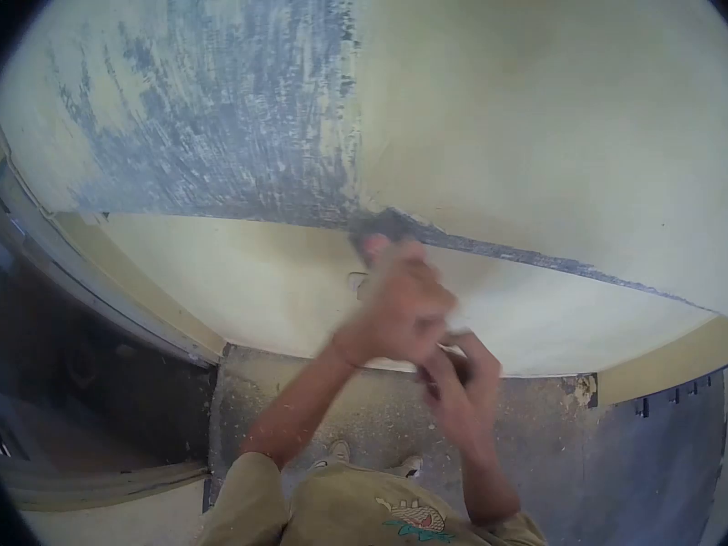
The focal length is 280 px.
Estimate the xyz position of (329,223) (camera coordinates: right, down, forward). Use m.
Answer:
(-0.035, -0.049, 0.278)

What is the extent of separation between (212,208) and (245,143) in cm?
11.0

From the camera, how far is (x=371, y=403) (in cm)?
135.5

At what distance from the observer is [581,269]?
0.272 m

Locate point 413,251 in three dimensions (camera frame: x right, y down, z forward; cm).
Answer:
(4.4, -1.9, 24.6)

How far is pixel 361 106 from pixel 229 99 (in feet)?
0.316

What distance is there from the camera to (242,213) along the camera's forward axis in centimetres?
27.5

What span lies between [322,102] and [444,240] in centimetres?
18.0

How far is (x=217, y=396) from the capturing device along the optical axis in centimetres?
129.6

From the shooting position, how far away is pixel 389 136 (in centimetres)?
18.0

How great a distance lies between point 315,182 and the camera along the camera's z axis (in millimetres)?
228

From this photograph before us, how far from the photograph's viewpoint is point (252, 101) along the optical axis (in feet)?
0.520

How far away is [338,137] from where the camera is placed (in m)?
0.185

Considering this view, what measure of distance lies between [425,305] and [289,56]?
0.695ft

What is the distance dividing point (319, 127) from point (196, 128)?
0.349 ft

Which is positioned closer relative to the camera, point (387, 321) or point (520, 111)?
point (520, 111)

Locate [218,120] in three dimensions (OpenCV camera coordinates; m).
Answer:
(-0.113, -0.118, 0.172)

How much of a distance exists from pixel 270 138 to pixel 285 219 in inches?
4.03

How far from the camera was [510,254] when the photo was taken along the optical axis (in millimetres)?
275
